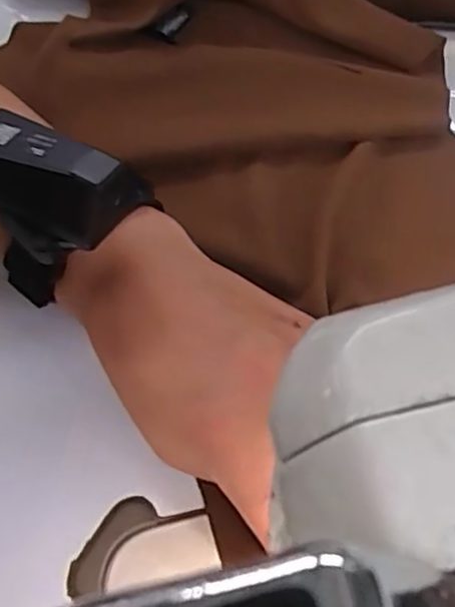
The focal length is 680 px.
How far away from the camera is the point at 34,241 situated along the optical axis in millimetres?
271

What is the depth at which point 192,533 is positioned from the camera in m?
0.280

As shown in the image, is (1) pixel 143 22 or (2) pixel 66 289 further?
(1) pixel 143 22

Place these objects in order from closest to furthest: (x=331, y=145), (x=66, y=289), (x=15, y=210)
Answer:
1. (x=15, y=210)
2. (x=66, y=289)
3. (x=331, y=145)

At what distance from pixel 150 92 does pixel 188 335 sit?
0.652ft

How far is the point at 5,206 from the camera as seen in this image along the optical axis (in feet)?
0.866

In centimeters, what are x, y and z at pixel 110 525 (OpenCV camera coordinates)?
(-4.5, 8.5, 28.1)

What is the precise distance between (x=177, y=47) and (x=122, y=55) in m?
0.034

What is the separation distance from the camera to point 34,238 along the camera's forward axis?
0.270m

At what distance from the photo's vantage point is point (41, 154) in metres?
0.250

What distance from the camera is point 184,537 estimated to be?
279 mm

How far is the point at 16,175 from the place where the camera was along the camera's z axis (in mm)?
253

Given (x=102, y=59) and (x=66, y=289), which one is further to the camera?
(x=102, y=59)

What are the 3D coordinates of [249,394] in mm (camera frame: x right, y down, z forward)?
(8, 31, 244)

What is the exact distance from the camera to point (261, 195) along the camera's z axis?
1.155 ft

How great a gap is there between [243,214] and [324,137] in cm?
7.7

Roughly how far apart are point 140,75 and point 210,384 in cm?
22.7

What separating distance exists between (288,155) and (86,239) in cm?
16.0

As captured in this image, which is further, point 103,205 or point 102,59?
point 102,59

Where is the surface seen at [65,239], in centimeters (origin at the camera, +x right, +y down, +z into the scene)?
(-6.2, -2.5, 26.3)

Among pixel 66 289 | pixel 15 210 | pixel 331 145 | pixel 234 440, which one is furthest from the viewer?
pixel 331 145

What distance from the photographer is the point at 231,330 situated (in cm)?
26.1
